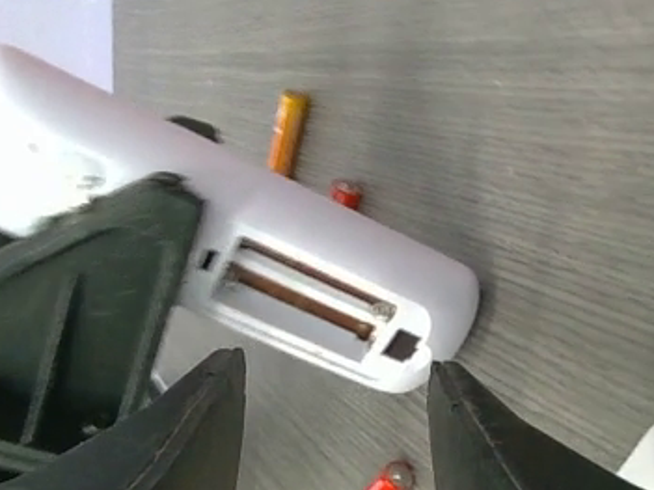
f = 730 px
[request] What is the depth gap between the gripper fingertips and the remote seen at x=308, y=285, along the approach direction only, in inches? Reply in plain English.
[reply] Approx. 1.5 inches.
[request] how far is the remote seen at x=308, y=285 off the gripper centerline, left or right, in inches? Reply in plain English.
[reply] 0.3 inches to the left to line up with the remote seen at x=308, y=285.
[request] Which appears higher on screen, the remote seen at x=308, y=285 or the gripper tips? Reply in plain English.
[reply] In the photo, the remote seen at x=308, y=285 appears higher than the gripper tips.
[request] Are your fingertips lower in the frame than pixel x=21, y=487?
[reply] No.
